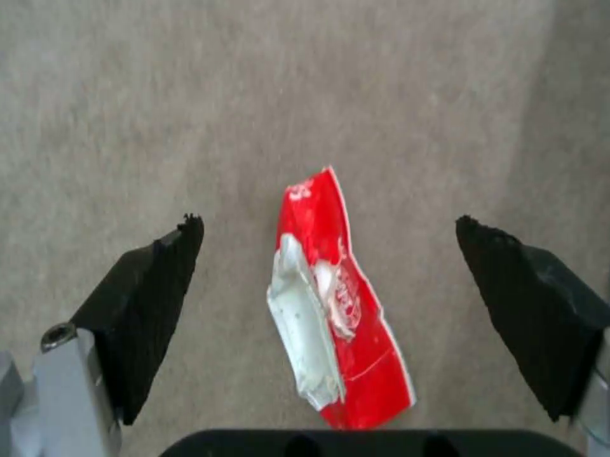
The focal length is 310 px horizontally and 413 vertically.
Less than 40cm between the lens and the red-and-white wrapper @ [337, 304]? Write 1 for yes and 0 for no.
1
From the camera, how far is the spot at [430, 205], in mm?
312
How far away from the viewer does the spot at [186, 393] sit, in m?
0.248
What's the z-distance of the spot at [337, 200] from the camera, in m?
0.277
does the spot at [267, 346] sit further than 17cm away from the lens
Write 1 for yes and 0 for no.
1
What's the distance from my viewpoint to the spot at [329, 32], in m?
0.345
